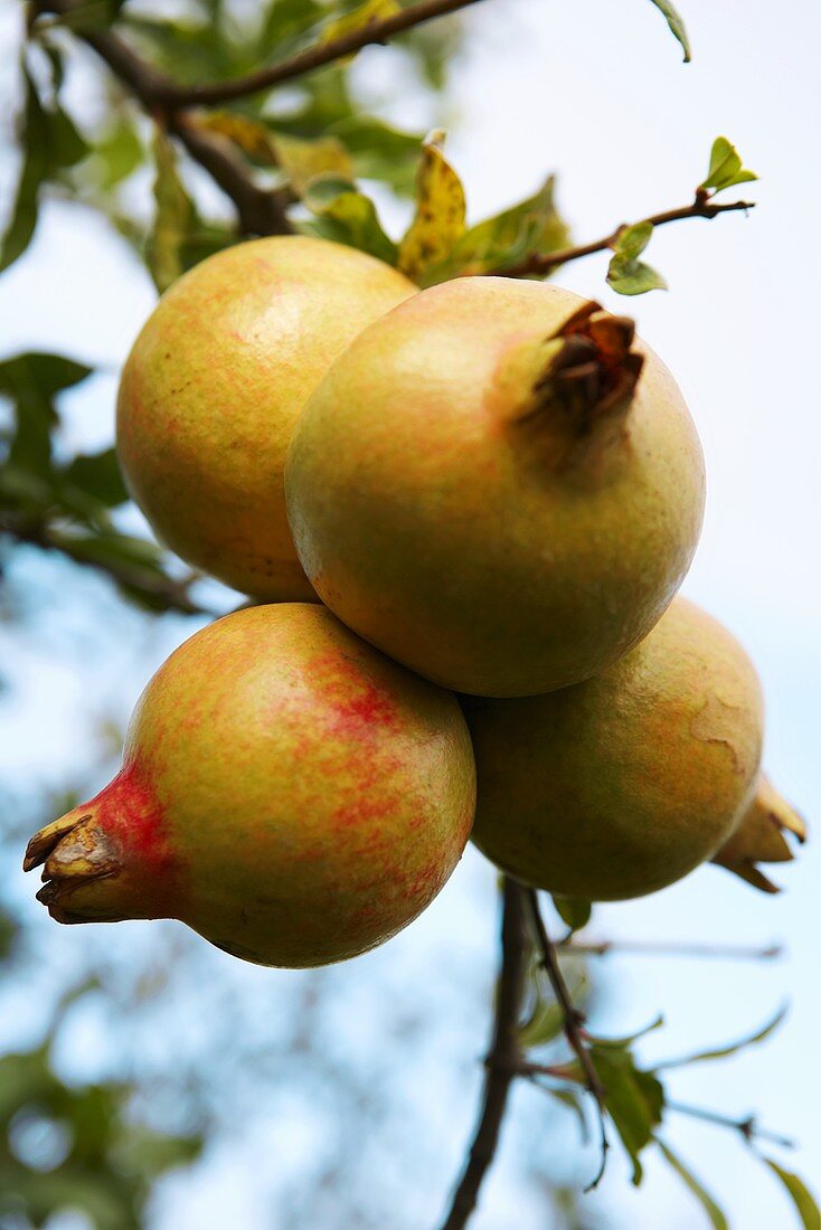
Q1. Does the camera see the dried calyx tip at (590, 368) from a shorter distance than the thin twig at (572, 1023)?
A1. Yes.

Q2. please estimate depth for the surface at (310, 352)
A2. ~43.7 cm.

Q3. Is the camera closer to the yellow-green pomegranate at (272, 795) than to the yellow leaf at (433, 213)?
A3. Yes.

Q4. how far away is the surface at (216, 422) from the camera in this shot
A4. ~43.2 cm.

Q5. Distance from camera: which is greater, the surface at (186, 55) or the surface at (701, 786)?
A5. The surface at (186, 55).

